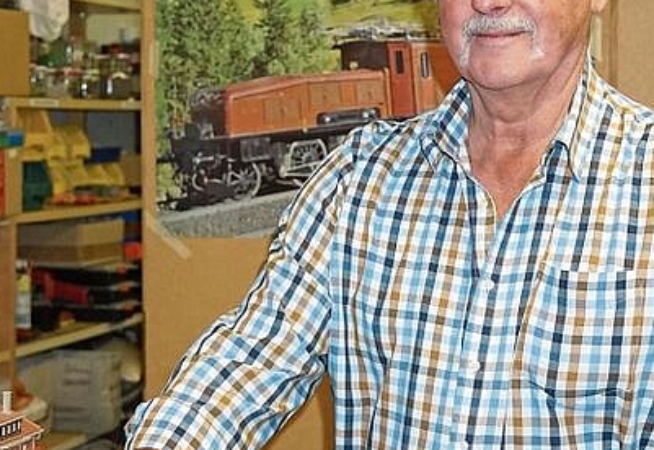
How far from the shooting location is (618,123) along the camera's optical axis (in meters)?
2.07

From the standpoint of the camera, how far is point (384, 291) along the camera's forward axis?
2.13m

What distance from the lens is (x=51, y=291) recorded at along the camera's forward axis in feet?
17.5

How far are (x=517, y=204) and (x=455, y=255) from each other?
0.11 metres

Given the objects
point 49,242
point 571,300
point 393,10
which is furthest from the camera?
point 49,242

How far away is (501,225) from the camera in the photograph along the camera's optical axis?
6.74 ft

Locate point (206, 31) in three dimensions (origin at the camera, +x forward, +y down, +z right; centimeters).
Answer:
(328, -40, -25)

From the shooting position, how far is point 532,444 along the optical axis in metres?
2.01

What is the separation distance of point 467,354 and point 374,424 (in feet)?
0.63

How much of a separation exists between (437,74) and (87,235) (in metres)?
2.31

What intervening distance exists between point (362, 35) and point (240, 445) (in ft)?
4.55

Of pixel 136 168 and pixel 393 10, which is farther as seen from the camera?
pixel 136 168

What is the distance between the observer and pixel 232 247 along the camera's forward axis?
326 centimetres

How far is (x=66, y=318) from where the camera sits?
5303 mm

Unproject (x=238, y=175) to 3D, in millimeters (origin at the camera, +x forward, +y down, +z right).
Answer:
(3250, -103, -183)

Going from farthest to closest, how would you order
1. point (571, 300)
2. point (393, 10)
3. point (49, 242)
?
1. point (49, 242)
2. point (393, 10)
3. point (571, 300)

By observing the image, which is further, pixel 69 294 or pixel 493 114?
pixel 69 294

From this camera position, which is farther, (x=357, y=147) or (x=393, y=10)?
(x=393, y=10)

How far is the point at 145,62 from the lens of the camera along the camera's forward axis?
3308 mm

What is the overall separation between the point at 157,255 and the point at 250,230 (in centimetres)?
21

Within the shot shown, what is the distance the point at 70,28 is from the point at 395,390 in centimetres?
352

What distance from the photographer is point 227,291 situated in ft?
10.7

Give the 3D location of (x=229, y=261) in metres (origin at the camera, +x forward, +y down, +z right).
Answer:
(3.27, 0.08, -0.20)
